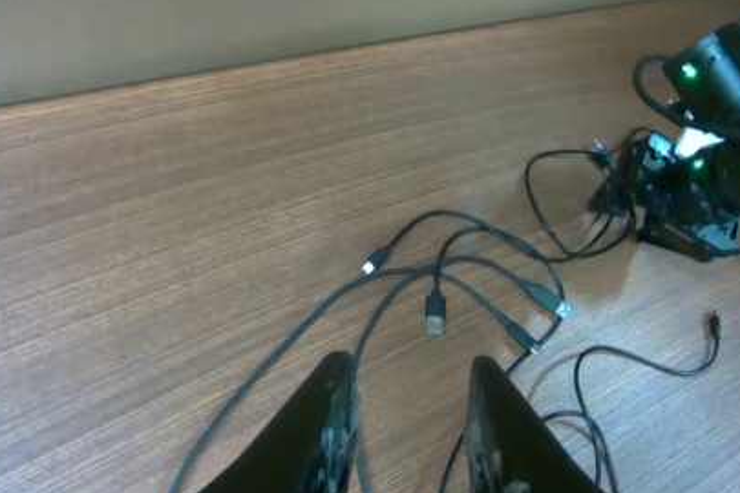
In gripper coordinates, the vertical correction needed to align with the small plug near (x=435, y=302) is 0.22 m down.
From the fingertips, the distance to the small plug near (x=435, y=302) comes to 0.37 m.
